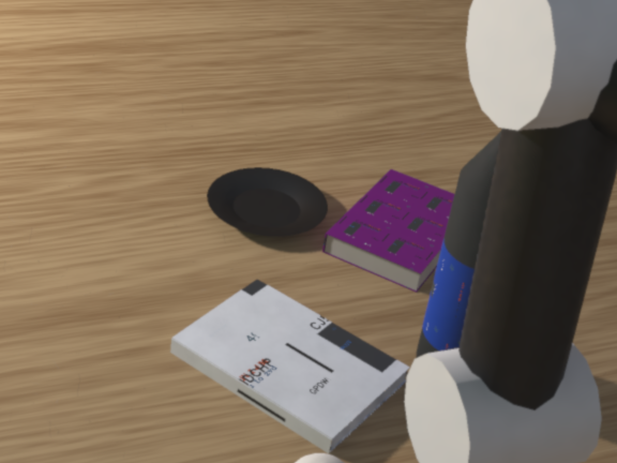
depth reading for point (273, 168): 1465 mm
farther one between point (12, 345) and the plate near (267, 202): the plate near (267, 202)
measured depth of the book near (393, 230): 1361 mm
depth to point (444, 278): 1134 mm
